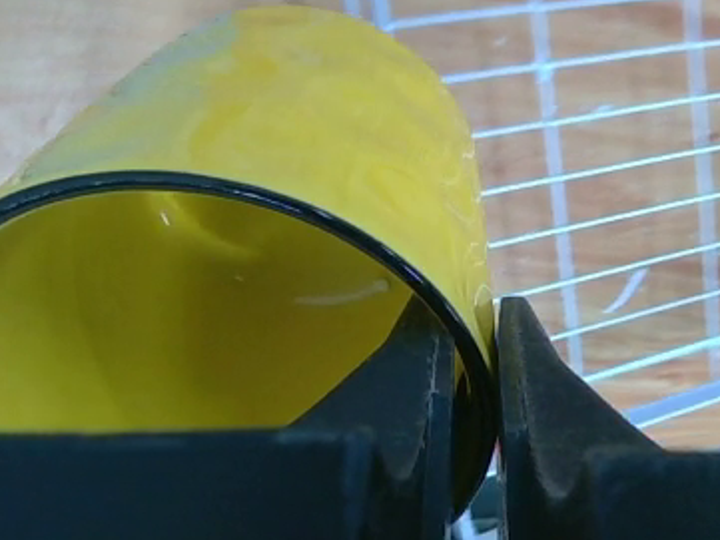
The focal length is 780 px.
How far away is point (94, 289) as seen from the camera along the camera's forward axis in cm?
16.3

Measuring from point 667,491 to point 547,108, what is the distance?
0.39m

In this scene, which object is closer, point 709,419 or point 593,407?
point 593,407

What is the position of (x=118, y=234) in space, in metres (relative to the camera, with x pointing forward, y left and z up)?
(0.170, 0.049, 0.008)

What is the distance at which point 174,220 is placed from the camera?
18.3cm

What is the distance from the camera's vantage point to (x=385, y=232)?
0.11 metres

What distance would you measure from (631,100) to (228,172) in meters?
0.35

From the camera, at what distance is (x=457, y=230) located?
0.13 metres

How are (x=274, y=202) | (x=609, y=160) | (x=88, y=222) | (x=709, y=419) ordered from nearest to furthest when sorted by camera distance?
(x=274, y=202)
(x=88, y=222)
(x=609, y=160)
(x=709, y=419)

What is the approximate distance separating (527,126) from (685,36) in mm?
110

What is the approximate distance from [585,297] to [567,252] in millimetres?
31

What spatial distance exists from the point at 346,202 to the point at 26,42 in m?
0.28

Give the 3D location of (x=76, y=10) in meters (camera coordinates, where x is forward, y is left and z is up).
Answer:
(0.337, 0.117, 0.109)

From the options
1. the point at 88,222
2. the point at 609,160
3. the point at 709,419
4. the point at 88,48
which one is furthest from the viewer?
the point at 709,419

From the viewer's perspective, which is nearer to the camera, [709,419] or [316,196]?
[316,196]

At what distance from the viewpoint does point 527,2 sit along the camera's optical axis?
379 mm

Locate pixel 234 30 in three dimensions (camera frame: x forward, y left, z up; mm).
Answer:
(149, 23, 45)

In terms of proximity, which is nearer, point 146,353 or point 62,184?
point 62,184

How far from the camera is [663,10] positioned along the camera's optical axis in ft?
1.30

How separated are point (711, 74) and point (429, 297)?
37.8 centimetres

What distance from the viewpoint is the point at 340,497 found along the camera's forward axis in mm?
37

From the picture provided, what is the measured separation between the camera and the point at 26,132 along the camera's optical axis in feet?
1.13

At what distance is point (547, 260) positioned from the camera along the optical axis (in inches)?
16.46
